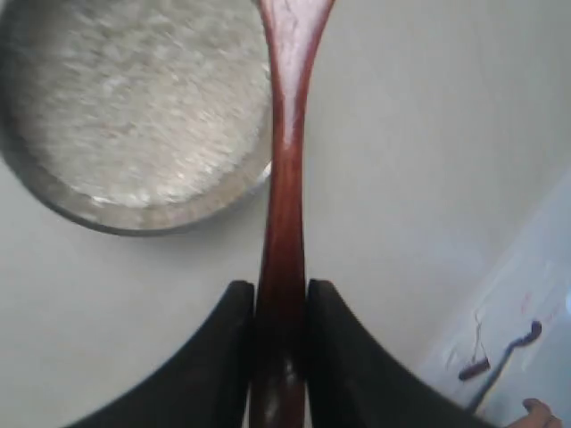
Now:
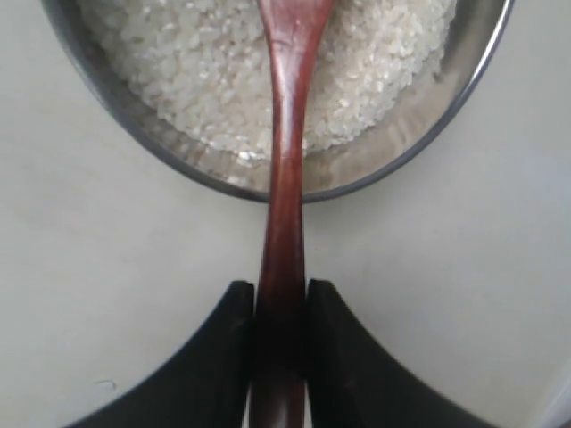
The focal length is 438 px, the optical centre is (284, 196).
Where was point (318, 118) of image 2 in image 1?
[160, 182]
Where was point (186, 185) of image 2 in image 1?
[59, 219]
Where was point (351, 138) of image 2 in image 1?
[184, 198]
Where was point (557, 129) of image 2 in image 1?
[372, 208]
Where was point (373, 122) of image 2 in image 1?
[201, 189]
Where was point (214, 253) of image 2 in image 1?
[77, 276]
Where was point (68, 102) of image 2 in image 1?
out of view
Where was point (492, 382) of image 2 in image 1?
hidden
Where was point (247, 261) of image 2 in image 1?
[106, 285]
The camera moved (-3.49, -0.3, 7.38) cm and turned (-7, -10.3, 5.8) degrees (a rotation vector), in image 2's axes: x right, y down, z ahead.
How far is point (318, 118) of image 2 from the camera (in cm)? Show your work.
In image 1: (160, 182)
Lens distortion: small
Without the rotation = (160, 182) rotated by (7, 10.3, -5.8) degrees = (238, 138)
Disparity in x = 238 - 318 = -80 px
Pixels from centre = 238 - 284 = -46 px
Depth = (focal length · move right - pixels from centre · move ahead) / disparity = (438 · (-3.49) - (-46) · 7.38) / (-80) = (-1528.62 - (-339.48)) / (-80) = -1189.14 / (-80) = 14.9 cm
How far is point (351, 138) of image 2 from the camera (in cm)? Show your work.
In image 1: (184, 198)
Lens distortion: small
Without the rotation = (184, 198) rotated by (7, 10.3, -5.8) degrees = (262, 151)
Disparity in x = 262 - 351 = -89 px
Pixels from centre = 262 - 284 = -22 px
Depth = (focal length · move right - pixels from centre · move ahead) / disparity = (438 · (-3.49) - (-22) · 7.38) / (-89) = (-1528.62 - (-162.36)) / (-89) = -1366.26 / (-89) = 15.4 cm
